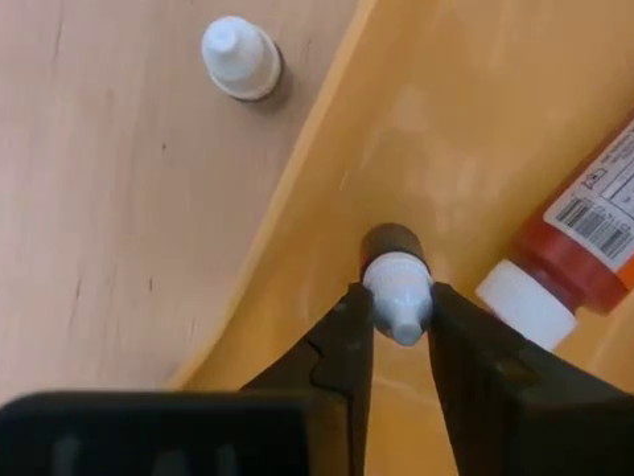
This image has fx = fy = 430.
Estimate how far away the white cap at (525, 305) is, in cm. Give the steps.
True size ≈ 2.7 cm
Endpoints: (487, 275), (564, 337)
Size in the image = √((564 − 487)² + (337 − 275)²) = 99 px
Depth = focal length × true size / size in the image = 430 × 2.7 / 99 = 11.7 cm
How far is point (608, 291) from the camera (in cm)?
11.5
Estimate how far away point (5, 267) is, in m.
0.142
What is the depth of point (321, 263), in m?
0.138
